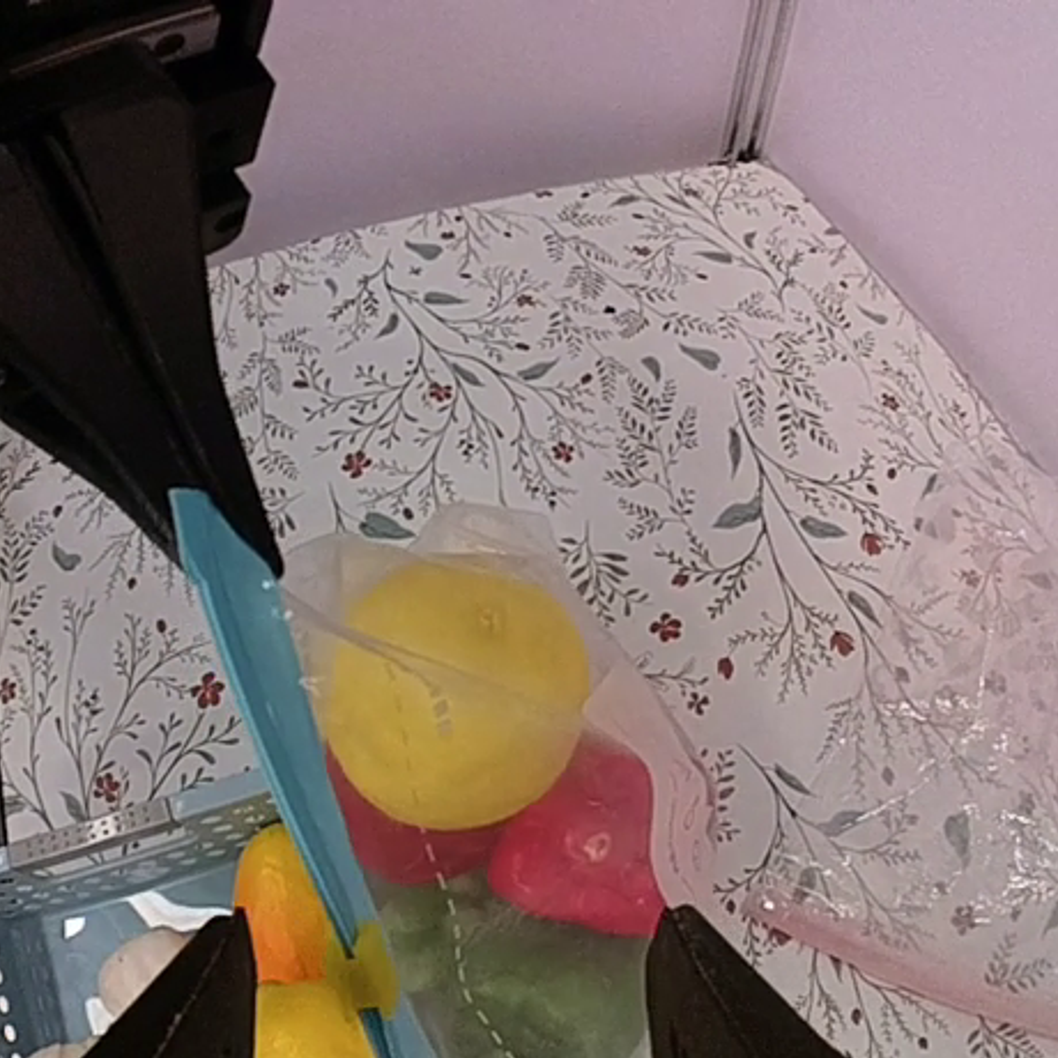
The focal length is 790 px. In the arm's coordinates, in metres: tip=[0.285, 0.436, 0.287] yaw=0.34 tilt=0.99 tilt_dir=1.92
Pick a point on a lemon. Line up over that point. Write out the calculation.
Lemon: at (449, 730)
Going straight down, the gripper lands at: (464, 968)
Offset right in the image ≈ -0.001 m
Offset up in the image ≈ 0.057 m
Image right, in the arm's axes = (cos(yaw), sin(yaw)) = (cos(0.34), sin(0.34)) = (0.943, 0.333)
Image up, in the arm's axes = (-sin(yaw), cos(yaw)) = (-0.333, 0.943)
Move = offset right · image right + offset up · image up = -0.001 · (0.943, 0.333) + 0.057 · (-0.333, 0.943) = (-0.020, 0.053) m
New position = tip + move = (0.285, 0.436) + (-0.020, 0.053) = (0.265, 0.489) m
Length of the move = √((-0.020)² + 0.053²) = 0.057 m
Lined up before the move (within 0.02 m)? 0.057 ≥ 0.02, so no
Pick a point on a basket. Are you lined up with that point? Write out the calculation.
Basket: at (14, 925)
Going straight down, the gripper lands at: (464, 968)
Offset right in the image ≈ -0.230 m
Offset up in the image ≈ 0.005 m
Image right, in the arm's axes = (cos(yaw), sin(yaw)) = (cos(0.34), sin(0.34)) = (0.943, 0.333)
Image up, in the arm's axes = (-sin(yaw), cos(yaw)) = (-0.333, 0.943)
Move = offset right · image right + offset up · image up = -0.230 · (0.943, 0.333) + 0.005 · (-0.333, 0.943) = (-0.219, -0.072) m
New position = tip + move = (0.285, 0.436) + (-0.219, -0.072) = (0.066, 0.364) m
Length of the move = √((-0.219)² + (-0.072)²) = 0.231 m
Lined up (within 0.02 m)? 0.231 ≥ 0.02, so no
